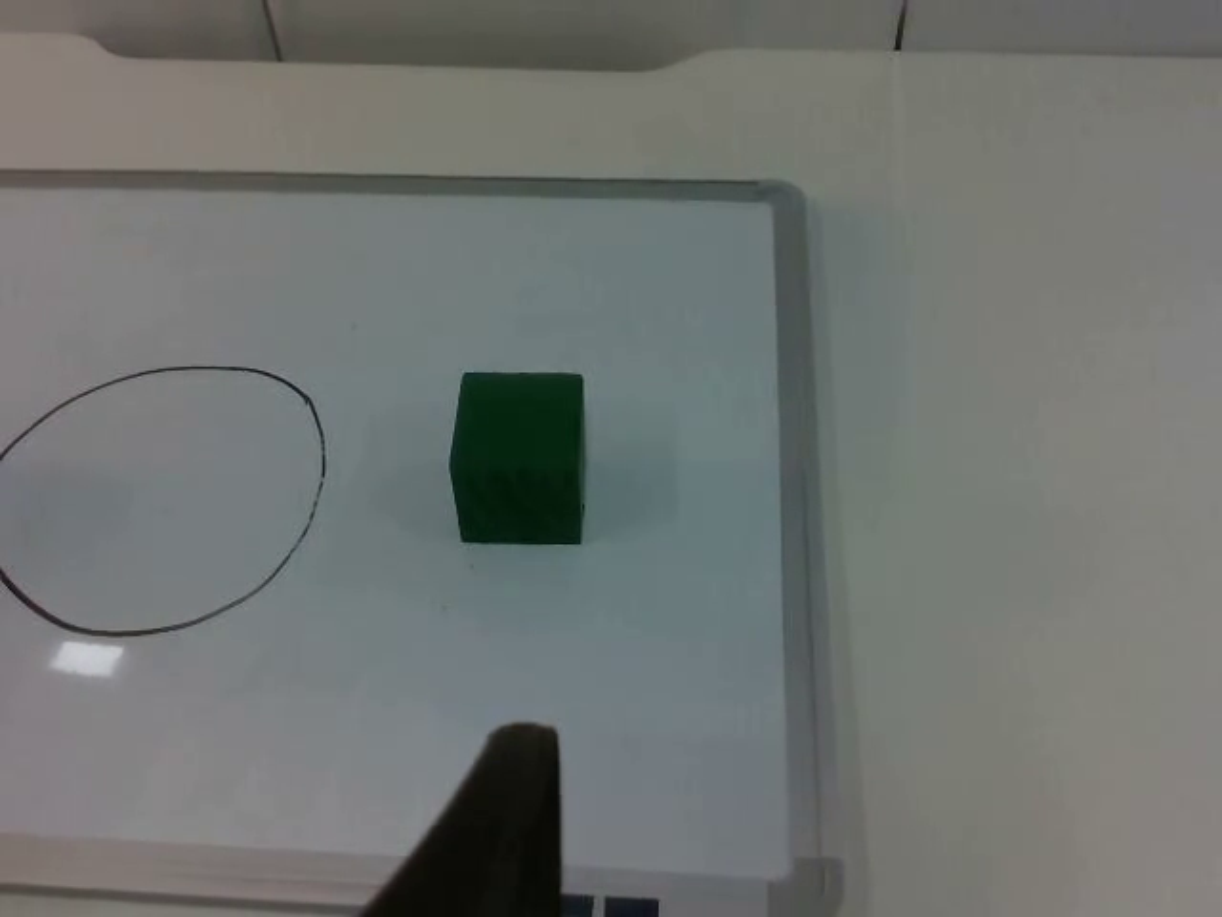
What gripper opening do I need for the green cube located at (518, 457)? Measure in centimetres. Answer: 5.0 centimetres.
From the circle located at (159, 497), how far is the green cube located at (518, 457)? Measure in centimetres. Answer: 17.0 centimetres.
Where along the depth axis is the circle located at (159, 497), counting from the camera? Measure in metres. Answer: 0.497 metres.
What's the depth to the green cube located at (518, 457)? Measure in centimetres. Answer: 43.5 centimetres.
